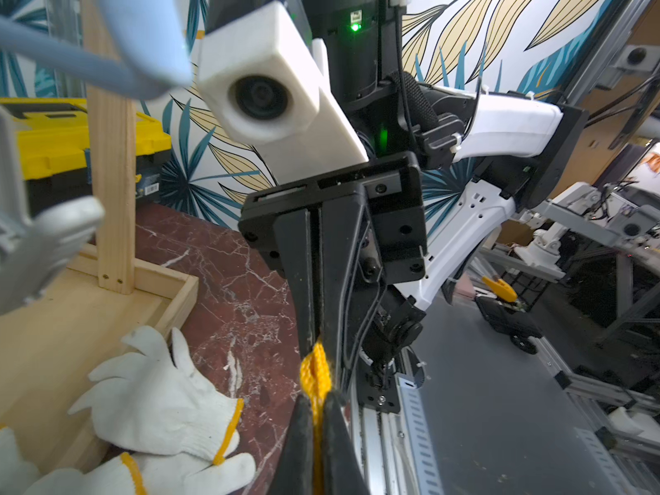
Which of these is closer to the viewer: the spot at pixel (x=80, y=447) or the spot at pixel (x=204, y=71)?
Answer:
the spot at pixel (x=204, y=71)
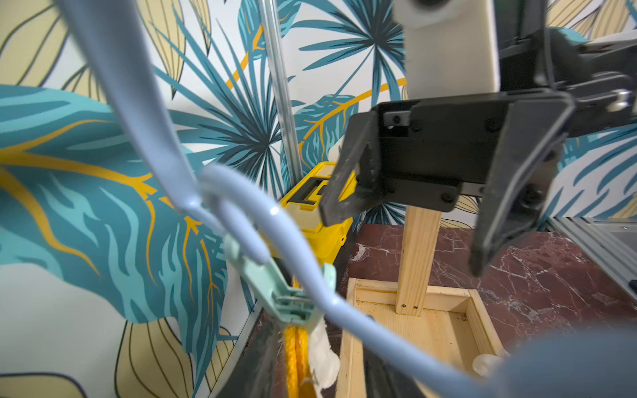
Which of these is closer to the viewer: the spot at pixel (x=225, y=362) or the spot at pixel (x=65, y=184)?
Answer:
the spot at pixel (x=65, y=184)
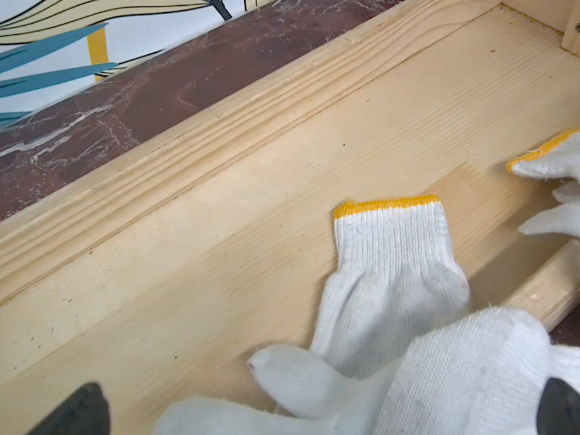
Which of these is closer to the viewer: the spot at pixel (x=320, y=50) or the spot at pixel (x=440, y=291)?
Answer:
the spot at pixel (x=440, y=291)
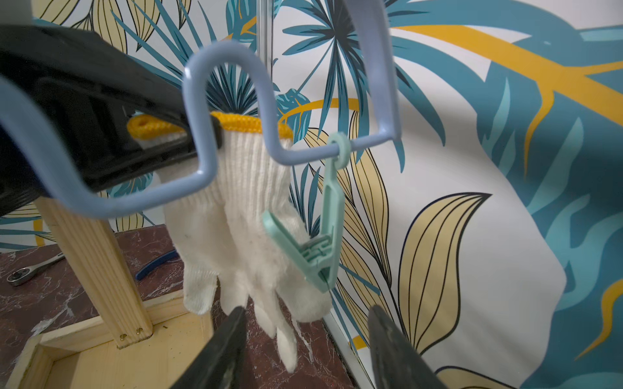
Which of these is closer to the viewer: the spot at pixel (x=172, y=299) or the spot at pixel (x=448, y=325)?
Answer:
the spot at pixel (x=448, y=325)
